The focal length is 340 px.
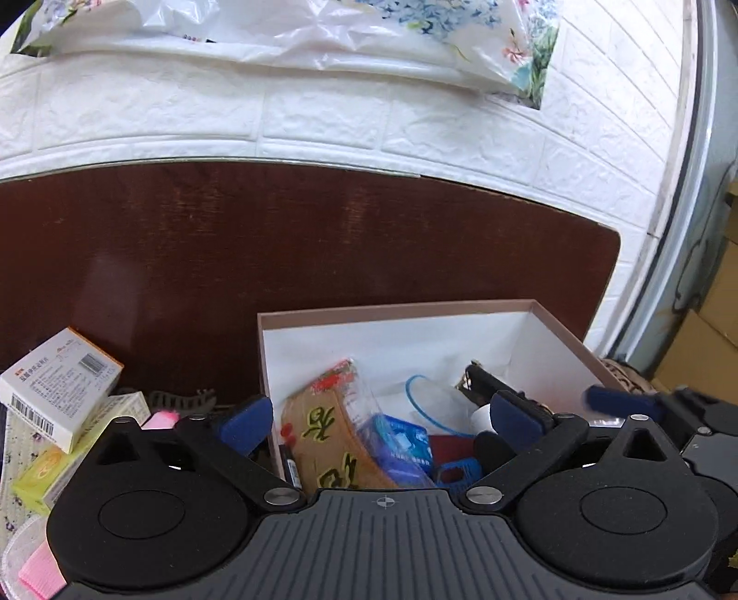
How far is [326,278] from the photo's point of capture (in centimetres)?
27.7

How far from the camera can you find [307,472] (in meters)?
0.230

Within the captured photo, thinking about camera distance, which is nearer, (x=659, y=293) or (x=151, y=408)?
(x=151, y=408)

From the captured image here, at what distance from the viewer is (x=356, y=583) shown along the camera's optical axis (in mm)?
39

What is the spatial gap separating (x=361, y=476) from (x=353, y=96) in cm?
28.3

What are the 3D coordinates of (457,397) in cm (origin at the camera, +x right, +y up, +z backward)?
(7.2, -8.1, -32.1)

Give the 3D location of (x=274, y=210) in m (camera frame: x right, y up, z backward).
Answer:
(-0.078, 0.075, -0.234)

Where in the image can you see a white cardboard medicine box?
(59, 380)

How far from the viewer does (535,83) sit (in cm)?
22.8

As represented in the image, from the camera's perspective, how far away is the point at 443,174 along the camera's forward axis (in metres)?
0.304

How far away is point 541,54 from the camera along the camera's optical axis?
0.223 meters

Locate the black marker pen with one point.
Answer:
(288, 464)

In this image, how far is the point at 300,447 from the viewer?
0.252 meters

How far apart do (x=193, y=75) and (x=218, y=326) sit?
201 millimetres

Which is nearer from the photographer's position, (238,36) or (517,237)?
(238,36)

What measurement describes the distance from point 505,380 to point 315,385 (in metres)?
0.249

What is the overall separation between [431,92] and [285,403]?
31.3 cm

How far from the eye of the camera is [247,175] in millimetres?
214

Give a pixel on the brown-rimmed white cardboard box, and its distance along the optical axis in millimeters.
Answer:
(397,308), 306 millimeters

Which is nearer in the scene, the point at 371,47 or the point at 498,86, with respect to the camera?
the point at 371,47
